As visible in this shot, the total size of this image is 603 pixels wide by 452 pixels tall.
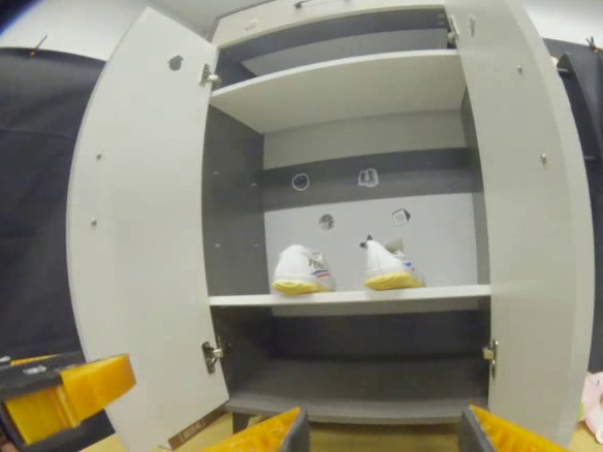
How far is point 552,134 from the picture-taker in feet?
0.562

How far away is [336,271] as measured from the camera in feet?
2.542

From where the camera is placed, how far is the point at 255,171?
2.721ft

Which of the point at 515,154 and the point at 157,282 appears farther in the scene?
the point at 157,282

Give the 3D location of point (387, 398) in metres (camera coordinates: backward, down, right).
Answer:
(-0.446, 0.310, 0.127)

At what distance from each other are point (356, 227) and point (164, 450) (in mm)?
702

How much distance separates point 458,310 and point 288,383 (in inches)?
15.37

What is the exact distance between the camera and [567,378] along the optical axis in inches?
5.52

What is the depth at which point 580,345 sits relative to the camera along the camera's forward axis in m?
0.139

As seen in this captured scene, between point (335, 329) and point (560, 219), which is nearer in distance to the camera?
point (560, 219)

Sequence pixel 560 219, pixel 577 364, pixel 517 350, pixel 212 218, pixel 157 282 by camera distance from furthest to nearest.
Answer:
1. pixel 212 218
2. pixel 157 282
3. pixel 517 350
4. pixel 560 219
5. pixel 577 364

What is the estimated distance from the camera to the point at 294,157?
2.790 ft

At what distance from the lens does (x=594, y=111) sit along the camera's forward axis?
2.373 ft

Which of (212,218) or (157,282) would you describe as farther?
(212,218)

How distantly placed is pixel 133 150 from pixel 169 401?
425mm

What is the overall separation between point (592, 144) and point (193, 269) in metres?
1.156

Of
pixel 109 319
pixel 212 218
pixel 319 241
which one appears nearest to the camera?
pixel 109 319

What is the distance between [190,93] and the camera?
0.581m

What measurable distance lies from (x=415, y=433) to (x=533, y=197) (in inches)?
20.77

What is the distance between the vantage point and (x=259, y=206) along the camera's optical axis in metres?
0.834

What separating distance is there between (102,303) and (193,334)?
0.629ft

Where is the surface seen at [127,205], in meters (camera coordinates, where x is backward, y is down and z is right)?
(-0.435, -0.045, -0.254)

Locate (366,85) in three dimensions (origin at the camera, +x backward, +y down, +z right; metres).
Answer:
(-0.625, -0.337, 0.112)
